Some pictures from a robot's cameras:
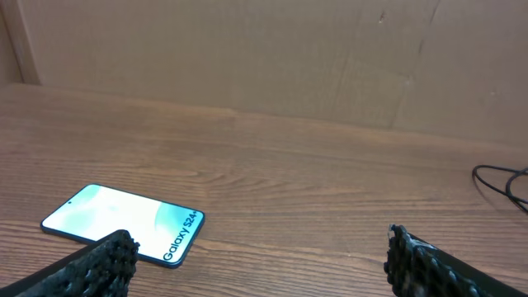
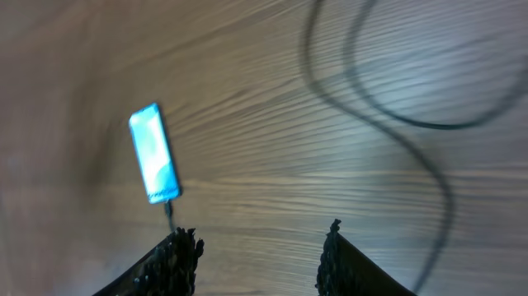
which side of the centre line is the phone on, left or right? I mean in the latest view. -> left
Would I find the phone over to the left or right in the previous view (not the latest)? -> left
